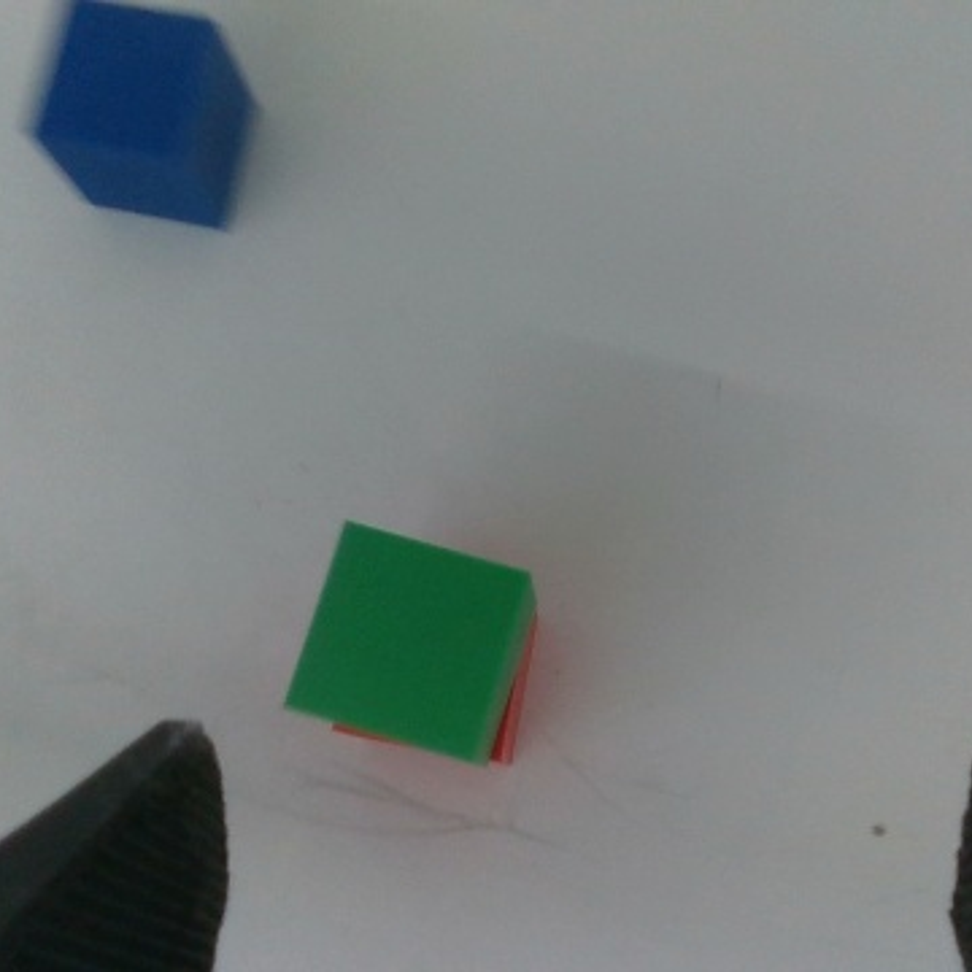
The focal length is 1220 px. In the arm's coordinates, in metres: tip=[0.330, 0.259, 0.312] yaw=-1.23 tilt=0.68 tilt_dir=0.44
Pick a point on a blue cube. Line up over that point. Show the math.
Blue cube: pixel (147, 103)
Spot straight below the gripper: (617, 869)
Offset right in the picture ≈ -0.151 m
Offset up in the picture ≈ 0.237 m
Picture right, in the arm's axes = (cos(yaw), sin(yaw)) = (cos(-1.23), sin(-1.23)) = (0.334, -0.942)
Picture up, in the arm's axes = (-sin(yaw), cos(yaw)) = (0.942, 0.334)
Move = offset right × picture right + offset up × picture up = -0.151 × (0.334, -0.942) + 0.237 × (0.942, 0.334) = (0.173, 0.221) m
Target = tip + move = (0.330, 0.259) + (0.173, 0.221) = (0.503, 0.480) m
Distance to move = √(0.173² + 0.221²) = 0.281 m
Lined up to begin with (within 0.02 m)? 0.281 ≥ 0.02, so no
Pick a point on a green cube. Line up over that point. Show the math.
Green cube: pixel (425, 616)
Spot straight below the gripper: (617, 869)
Offset right in the picture ≈ -0.047 m
Offset up in the picture ≈ 0.058 m
Picture right, in the arm's axes = (cos(yaw), sin(yaw)) = (cos(-1.23), sin(-1.23)) = (0.334, -0.942)
Picture up, in the arm's axes = (-sin(yaw), cos(yaw)) = (0.942, 0.334)
Move = offset right × picture right + offset up × picture up = -0.047 × (0.334, -0.942) + 0.058 × (0.942, 0.334) = (0.039, 0.064) m
Target = tip + move = (0.330, 0.259) + (0.039, 0.064) = (0.369, 0.323) m
Distance to move = √(0.039² + 0.064²) = 0.075 m
Lined up to begin with (within 0.02 m)? 0.075 ≥ 0.02, so no
